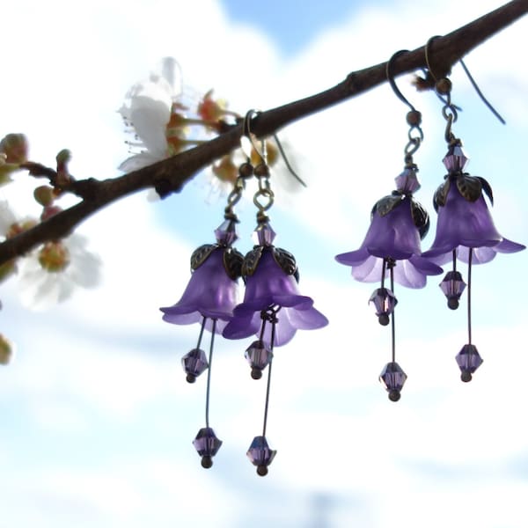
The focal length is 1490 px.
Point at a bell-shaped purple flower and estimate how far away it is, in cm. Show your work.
Location: (393, 244)
Edges: (378, 280), (411, 196)
Apparent span = sqrt((411 - 378)^2 + (280 - 196)^2) = 90 px
Physical span ≈ 1.3 cm
Depth = focal length * physical span / apparent span = 1490 * 1.3 / 90 = 21.5 cm
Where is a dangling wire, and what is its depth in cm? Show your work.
Location: (209, 373)
Edges: (205, 426), (214, 319)
Apparent span = sqrt((214 - 205)^2 + (426 - 319)^2) = 107 px
Physical span ≈ 1.6 cm
Depth = focal length * physical span / apparent span = 1490 * 1.6 / 107 = 22.3 cm
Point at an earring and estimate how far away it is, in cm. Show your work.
Location: (267, 300)
Edges: (252, 110), (265, 474)
Apparent span = sqrt((265 - 252)^2 + (474 - 110)^2) = 364 px
Physical span ≈ 5.4 cm
Depth = focal length * physical span / apparent span = 1490 * 5.4 / 364 = 22.1 cm
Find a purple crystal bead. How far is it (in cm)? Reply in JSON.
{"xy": [392, 379], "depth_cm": 20.9}
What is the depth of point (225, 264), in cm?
22.7
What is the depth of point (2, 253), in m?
0.247
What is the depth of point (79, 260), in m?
0.269
